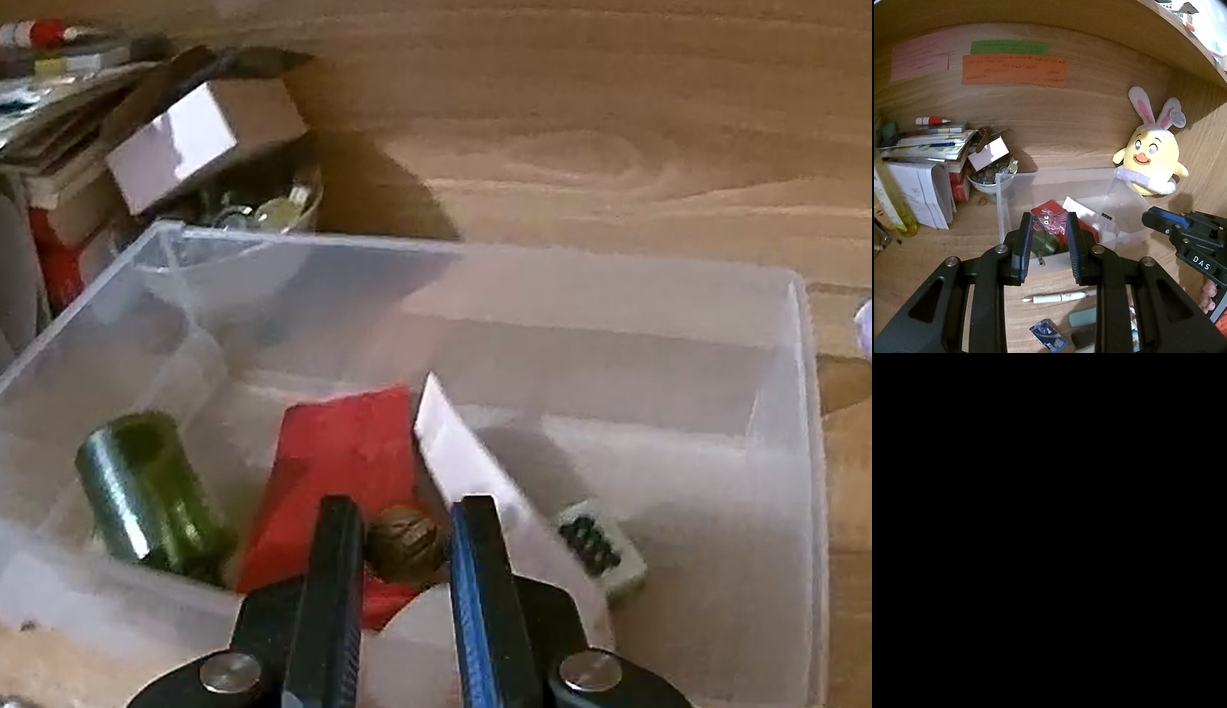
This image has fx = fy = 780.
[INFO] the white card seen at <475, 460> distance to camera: 25.8 cm
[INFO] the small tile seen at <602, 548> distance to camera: 23.6 cm
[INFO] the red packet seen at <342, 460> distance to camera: 28.8 cm
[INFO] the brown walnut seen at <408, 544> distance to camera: 12.6 cm
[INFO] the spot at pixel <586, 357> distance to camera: 28.9 cm
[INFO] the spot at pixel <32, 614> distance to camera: 24.5 cm
